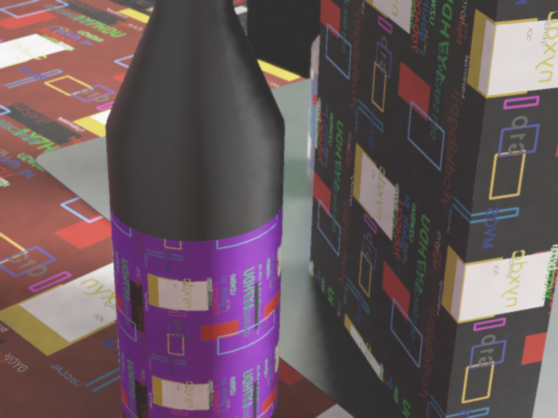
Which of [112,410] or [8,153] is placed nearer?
[112,410]

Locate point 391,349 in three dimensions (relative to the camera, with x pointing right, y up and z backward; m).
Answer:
(0.060, -0.076, -0.584)

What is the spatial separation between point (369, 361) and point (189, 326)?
0.182 m

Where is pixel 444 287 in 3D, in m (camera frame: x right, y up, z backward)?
(0.078, -0.037, -0.509)

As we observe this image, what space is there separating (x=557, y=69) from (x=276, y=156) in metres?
0.122

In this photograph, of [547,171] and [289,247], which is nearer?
[547,171]

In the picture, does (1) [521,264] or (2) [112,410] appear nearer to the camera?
(1) [521,264]

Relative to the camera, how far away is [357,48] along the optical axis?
571 mm

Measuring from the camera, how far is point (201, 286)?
1.491 ft

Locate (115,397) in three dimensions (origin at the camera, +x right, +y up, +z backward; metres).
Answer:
(-0.089, -0.103, -0.589)

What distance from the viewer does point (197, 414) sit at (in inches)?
19.21

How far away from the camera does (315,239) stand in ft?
2.237

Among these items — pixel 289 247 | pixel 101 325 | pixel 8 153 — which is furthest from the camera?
pixel 8 153

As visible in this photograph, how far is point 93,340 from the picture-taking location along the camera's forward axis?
63.4 cm

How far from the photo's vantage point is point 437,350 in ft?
1.727

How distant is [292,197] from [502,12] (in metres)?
0.378

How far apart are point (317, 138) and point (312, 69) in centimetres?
13.0

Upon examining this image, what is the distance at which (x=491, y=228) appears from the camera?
18.88 inches

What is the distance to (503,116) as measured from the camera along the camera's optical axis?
45.3 cm

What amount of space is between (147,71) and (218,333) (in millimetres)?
118

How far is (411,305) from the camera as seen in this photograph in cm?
55.0

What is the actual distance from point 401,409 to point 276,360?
0.105 metres

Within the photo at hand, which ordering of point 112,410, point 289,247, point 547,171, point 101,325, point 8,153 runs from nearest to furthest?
point 547,171, point 112,410, point 101,325, point 289,247, point 8,153
